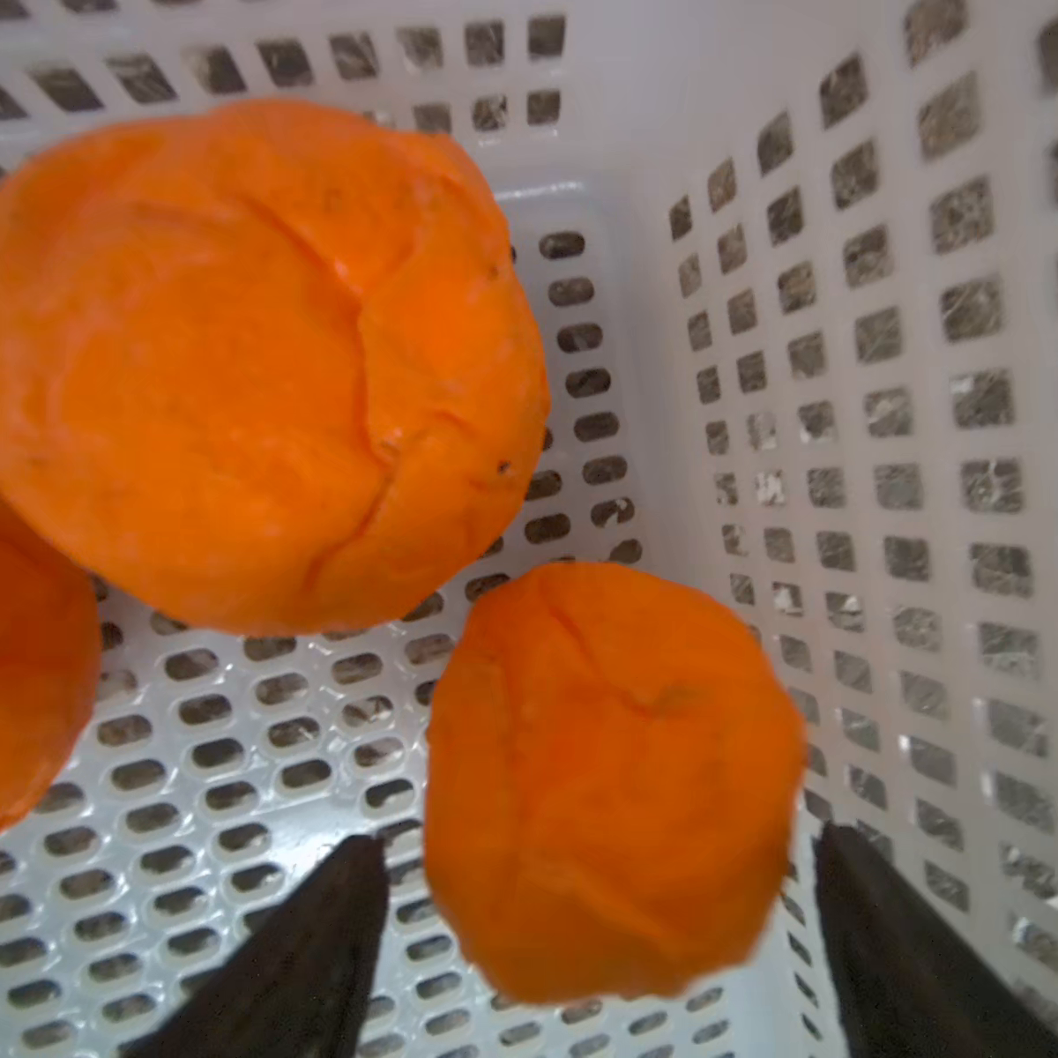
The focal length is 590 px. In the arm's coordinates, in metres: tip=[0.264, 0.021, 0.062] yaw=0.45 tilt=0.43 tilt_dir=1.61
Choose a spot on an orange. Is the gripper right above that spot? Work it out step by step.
Orange: pixel (617, 725)
Spot straight below the gripper: (604, 862)
Offset right in the picture ≈ 0.000 m
Offset up in the picture ≈ 0.025 m
Picture right, in the arm's axes = (cos(yaw), sin(yaw)) = (cos(0.45), sin(0.45)) = (0.900, 0.435)
Picture up, in the arm's axes = (-sin(yaw), cos(yaw)) = (-0.435, 0.900)
Move = offset right × picture right + offset up × picture up = 0.000 × (0.900, 0.435) + 0.025 × (-0.435, 0.900) = (-0.011, 0.023) m
Target = tip + move = (0.264, 0.021) + (-0.011, 0.023) = (0.253, 0.044) m
Length of the move = √((-0.011)² + 0.023²) = 0.025 m
Lined up (within 0.02 m)? 0.025 ≥ 0.02, so no
